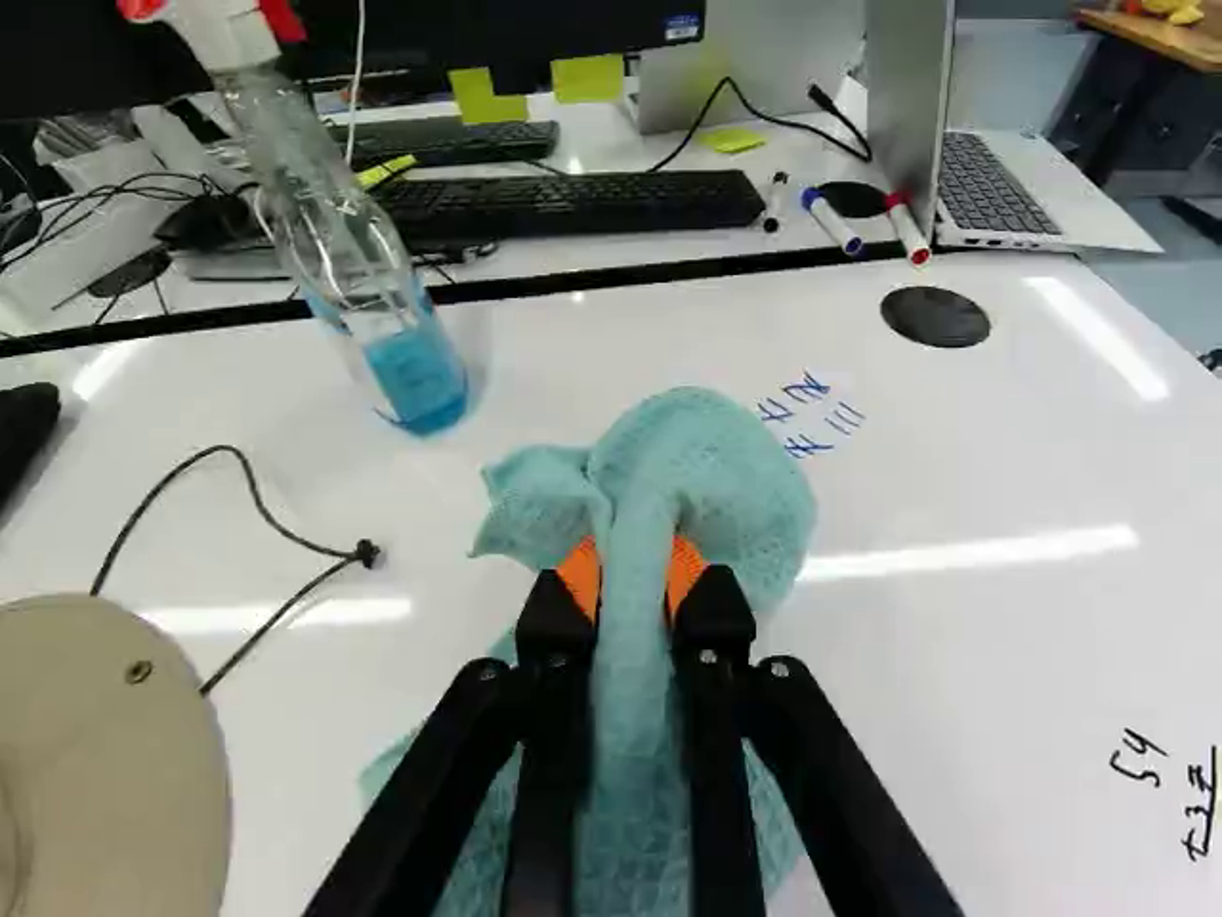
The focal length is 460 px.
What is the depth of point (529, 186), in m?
0.514
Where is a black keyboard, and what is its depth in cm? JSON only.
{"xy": [440, 142], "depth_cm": 63.5}
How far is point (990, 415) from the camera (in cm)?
33.5
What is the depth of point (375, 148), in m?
0.633
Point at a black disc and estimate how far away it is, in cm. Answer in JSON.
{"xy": [930, 316], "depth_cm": 40.0}
